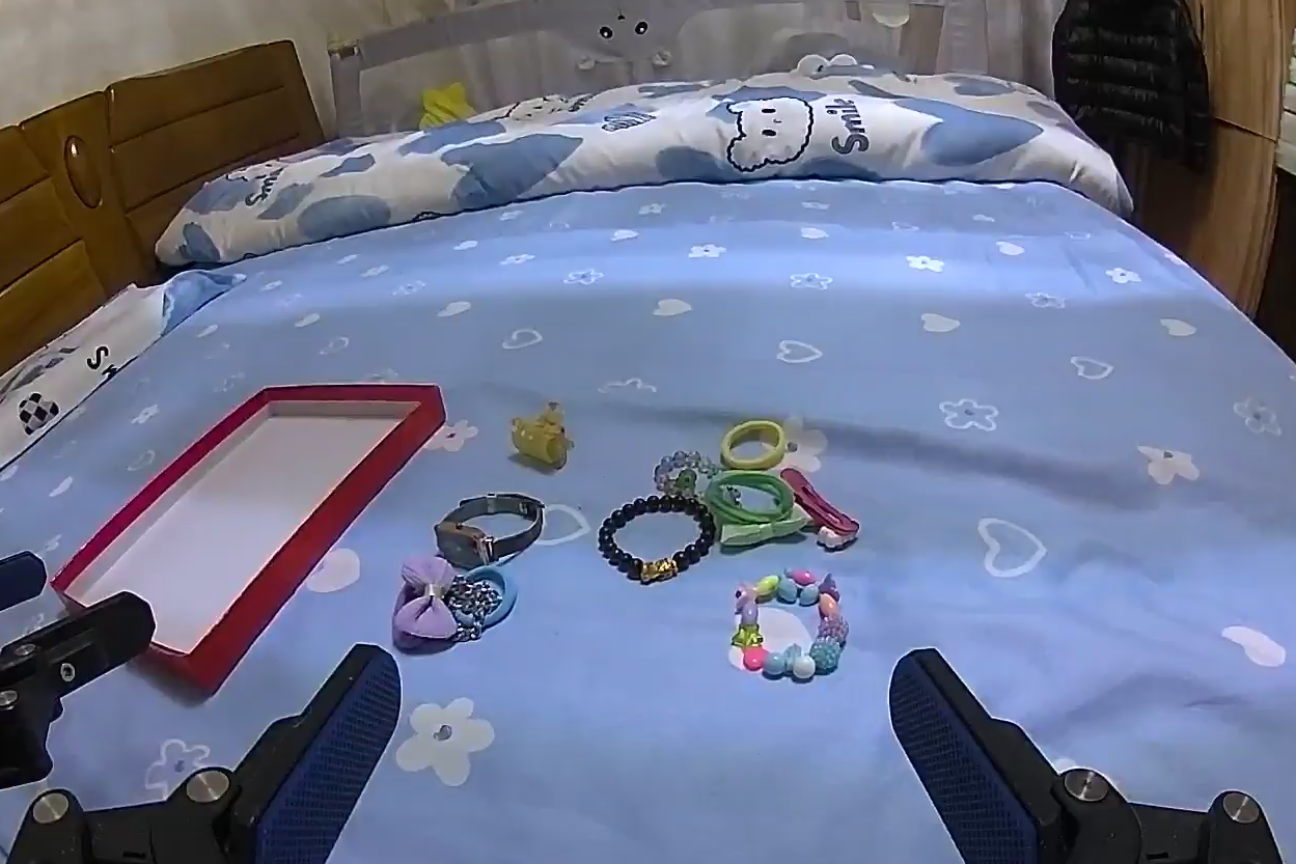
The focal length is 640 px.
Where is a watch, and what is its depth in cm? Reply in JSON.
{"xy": [468, 550], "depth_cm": 34.1}
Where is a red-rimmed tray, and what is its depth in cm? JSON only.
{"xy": [225, 531], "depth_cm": 39.6}
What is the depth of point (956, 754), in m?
0.081
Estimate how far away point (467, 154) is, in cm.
109.2
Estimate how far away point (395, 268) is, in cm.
86.2
